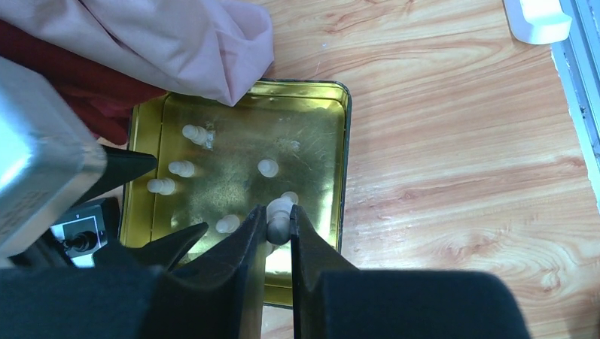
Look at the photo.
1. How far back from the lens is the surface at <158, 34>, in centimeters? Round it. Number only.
16
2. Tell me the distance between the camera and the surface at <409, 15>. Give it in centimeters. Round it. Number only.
29
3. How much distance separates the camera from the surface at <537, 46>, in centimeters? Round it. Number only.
28
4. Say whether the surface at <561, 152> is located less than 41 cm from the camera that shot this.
Yep
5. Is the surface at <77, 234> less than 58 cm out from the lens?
Yep
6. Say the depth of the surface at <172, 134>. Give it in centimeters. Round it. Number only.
30
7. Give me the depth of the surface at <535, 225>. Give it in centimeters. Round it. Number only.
27
